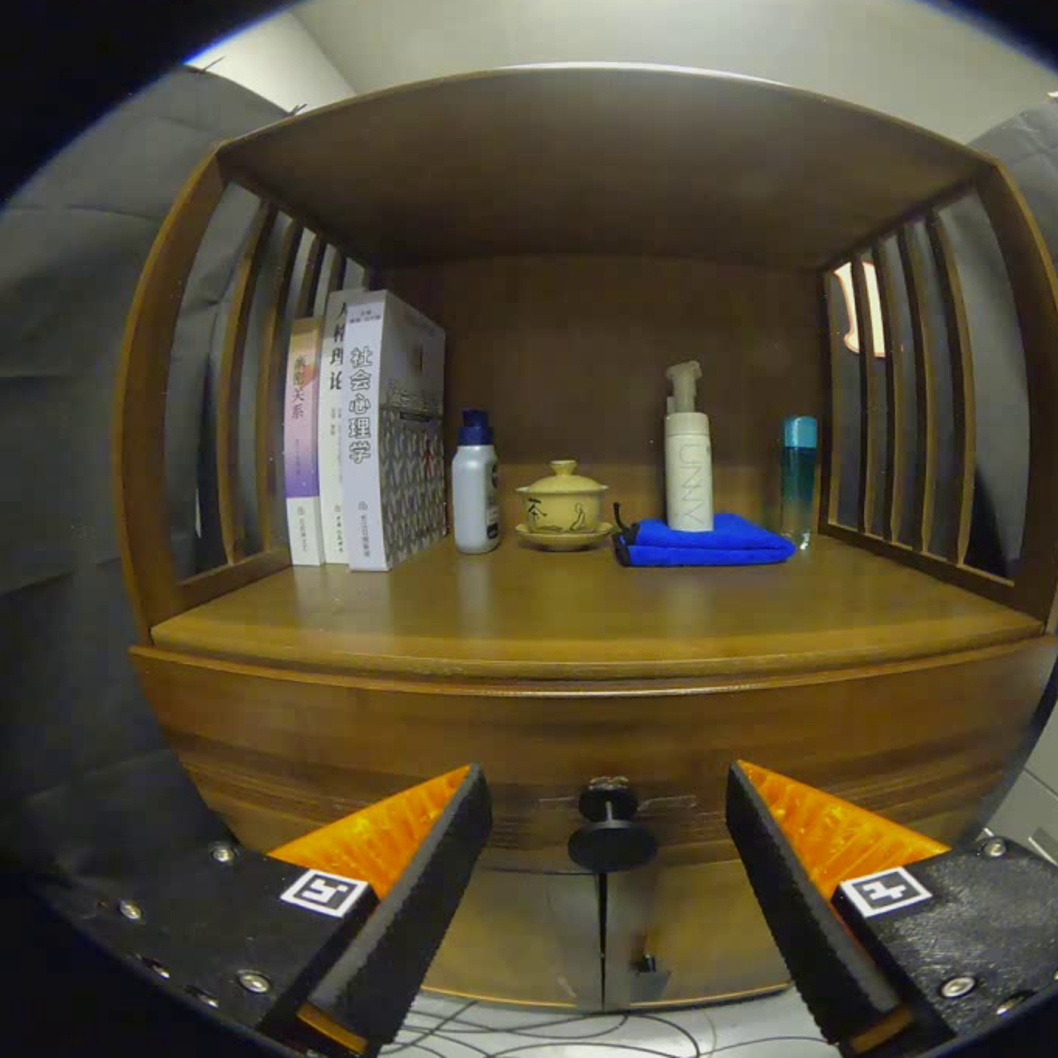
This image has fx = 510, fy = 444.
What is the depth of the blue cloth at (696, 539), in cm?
41.3
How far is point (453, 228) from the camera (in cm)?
38.3
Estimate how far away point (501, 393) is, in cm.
50.9
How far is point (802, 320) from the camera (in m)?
0.502
